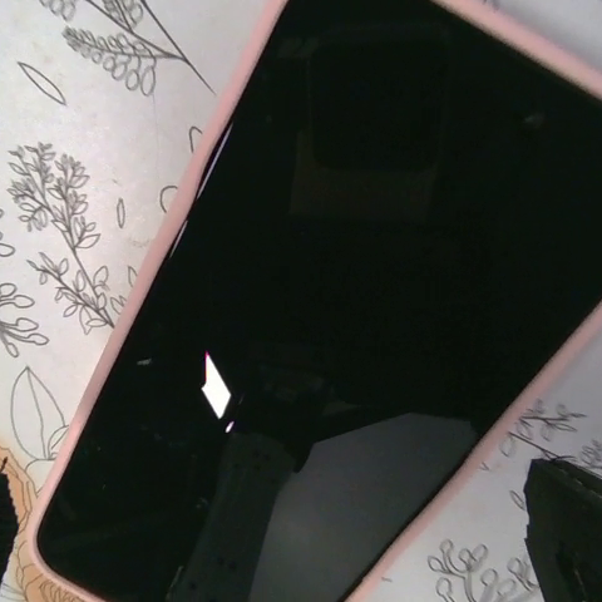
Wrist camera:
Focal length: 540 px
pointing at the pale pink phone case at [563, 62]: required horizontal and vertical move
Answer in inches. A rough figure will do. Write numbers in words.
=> Right by two inches, up by three inches
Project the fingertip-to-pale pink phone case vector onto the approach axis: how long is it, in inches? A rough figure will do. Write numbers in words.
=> One inch
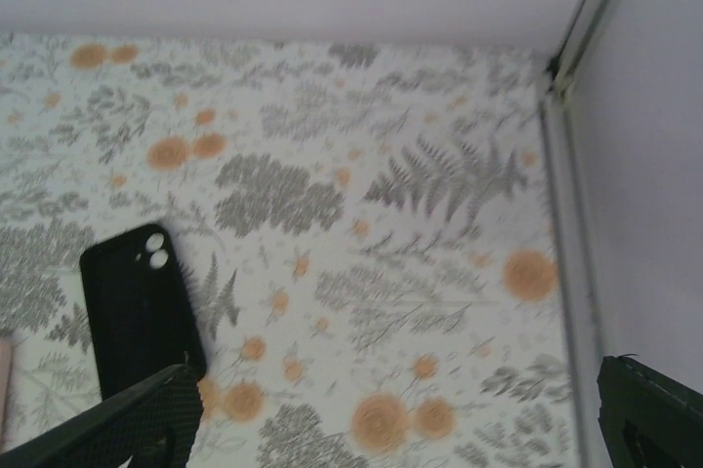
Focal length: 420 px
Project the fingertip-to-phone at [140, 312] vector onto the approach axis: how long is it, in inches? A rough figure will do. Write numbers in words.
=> Eight inches
